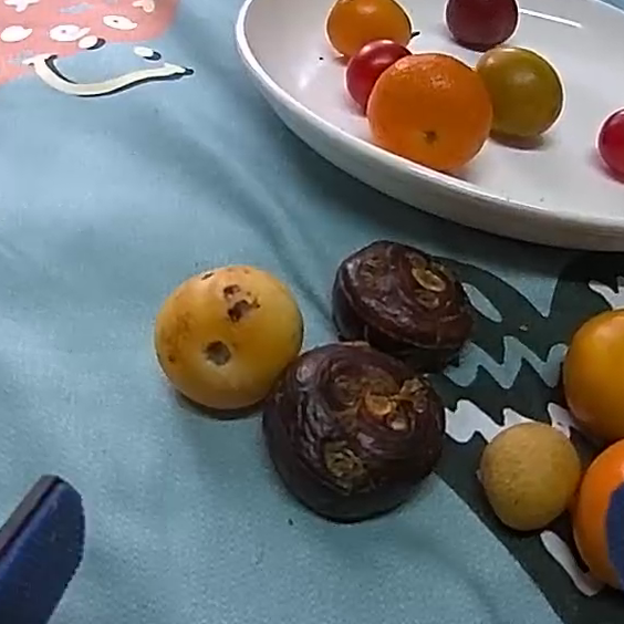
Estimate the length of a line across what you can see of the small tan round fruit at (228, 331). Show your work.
Actual span ~ 3.8 cm
Edge pixels: (181, 393), (271, 275)
Apparent span = sqrt((271 - 181)**2 + (393 - 275)**2) = 148 px
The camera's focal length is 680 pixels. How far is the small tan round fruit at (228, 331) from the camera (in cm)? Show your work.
Distance from the camera = focal length * actual span / apparent span = 680 * 3.8 / 148 = 17.5 cm
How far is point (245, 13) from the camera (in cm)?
27.8
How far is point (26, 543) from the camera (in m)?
0.089
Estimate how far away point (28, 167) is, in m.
0.236
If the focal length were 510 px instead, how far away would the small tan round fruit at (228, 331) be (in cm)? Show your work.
Distance from the camera = focal length * actual span / apparent span = 510 * 3.8 / 148 = 13.1 cm
